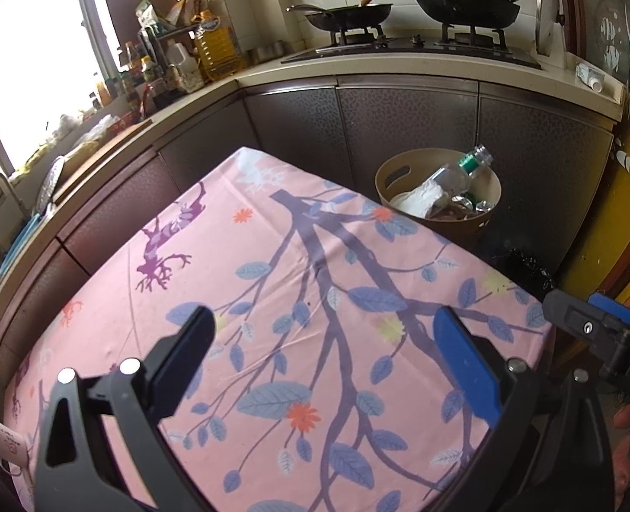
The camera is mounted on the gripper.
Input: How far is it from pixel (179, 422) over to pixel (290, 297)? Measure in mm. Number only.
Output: 184
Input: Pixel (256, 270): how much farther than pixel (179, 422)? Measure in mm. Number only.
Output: 103
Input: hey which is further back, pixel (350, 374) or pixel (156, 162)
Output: pixel (156, 162)
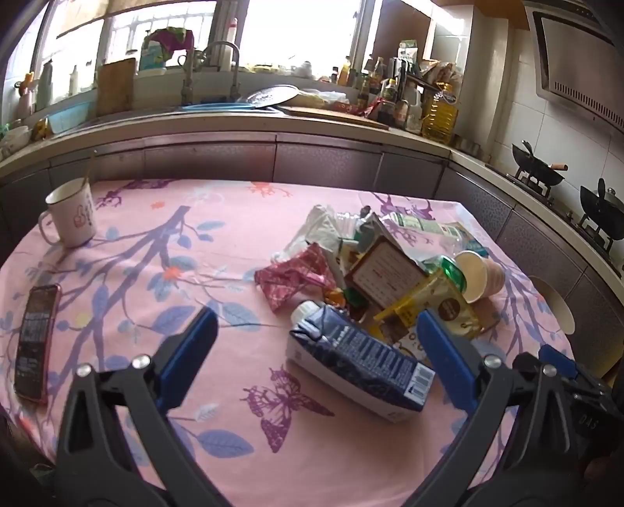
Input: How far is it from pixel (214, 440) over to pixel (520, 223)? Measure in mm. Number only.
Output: 995
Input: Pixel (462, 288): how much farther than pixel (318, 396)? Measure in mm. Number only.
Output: 75
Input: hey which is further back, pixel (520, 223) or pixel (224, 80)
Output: pixel (224, 80)
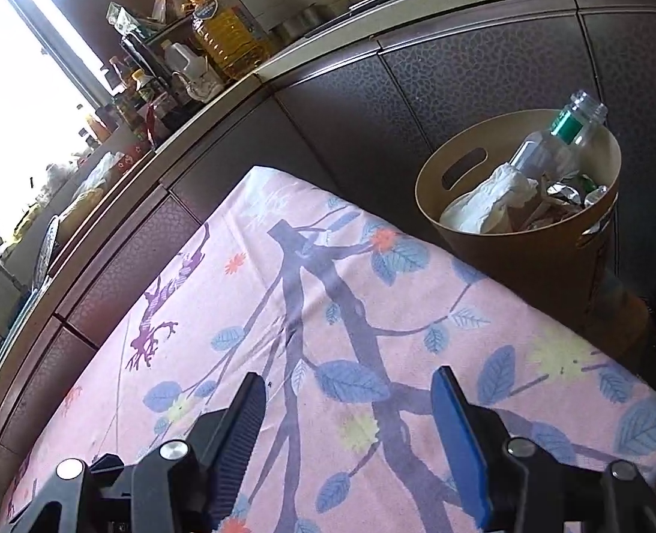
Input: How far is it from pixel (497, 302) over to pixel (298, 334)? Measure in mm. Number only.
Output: 146
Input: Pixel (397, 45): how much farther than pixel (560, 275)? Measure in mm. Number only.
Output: 291
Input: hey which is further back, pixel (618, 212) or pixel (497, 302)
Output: pixel (618, 212)
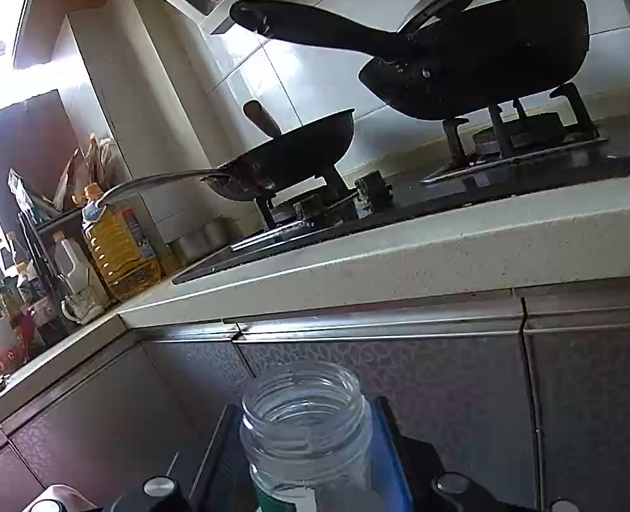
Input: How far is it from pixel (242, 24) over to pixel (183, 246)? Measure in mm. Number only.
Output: 867
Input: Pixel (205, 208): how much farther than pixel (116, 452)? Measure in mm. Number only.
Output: 483
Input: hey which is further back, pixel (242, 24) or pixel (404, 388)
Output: pixel (404, 388)
